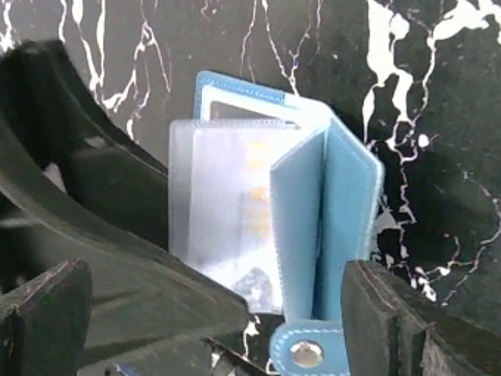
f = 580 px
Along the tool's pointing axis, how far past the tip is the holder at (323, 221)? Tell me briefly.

51 mm or so.

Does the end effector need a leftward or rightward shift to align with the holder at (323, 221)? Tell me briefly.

Easy: right.

